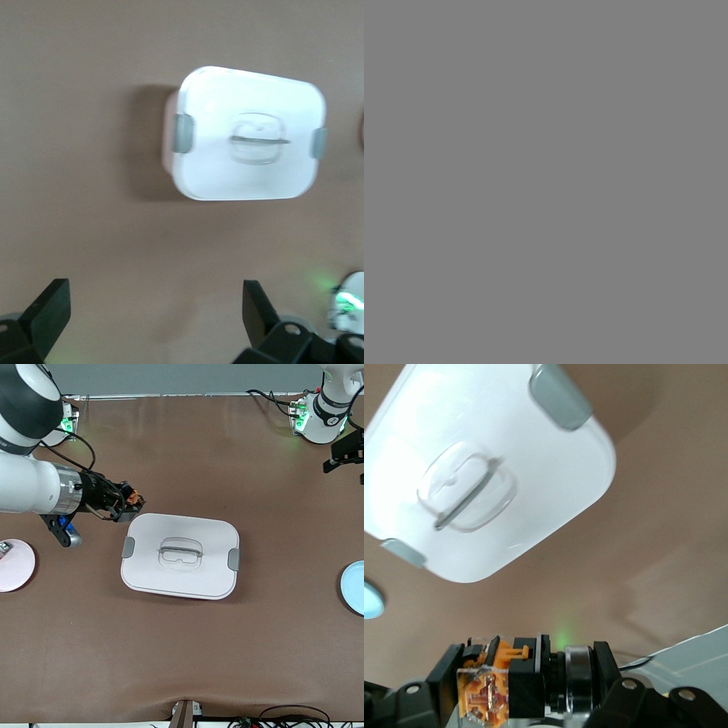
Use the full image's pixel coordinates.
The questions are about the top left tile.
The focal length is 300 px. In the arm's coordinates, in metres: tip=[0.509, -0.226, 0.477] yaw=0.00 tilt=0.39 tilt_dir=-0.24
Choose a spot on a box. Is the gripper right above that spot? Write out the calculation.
Box: pixel (244, 132)
Going straight down, the gripper lands at: (83, 178)
Error right in the image ≈ 0.280 m
Error up in the image ≈ 0.086 m
Image right, in the arm's axes = (cos(yaw), sin(yaw)) = (cos(0.00), sin(0.00)) = (1.000, 0.000)
Image up, in the arm's axes = (-sin(yaw), cos(yaw)) = (0.000, 1.000)
Move = error right * image right + error up * image up = 0.280 * (1.000, 0.000) + 0.086 * (0.000, 1.000) = (0.280, 0.086) m
New position = tip + move = (0.509, -0.226) + (0.280, 0.086) = (0.789, -0.140) m
Distance to move = sqrt(0.280^2 + 0.086^2) = 0.293 m
Lined up (within 0.02 m)? 0.293 >= 0.02, so no
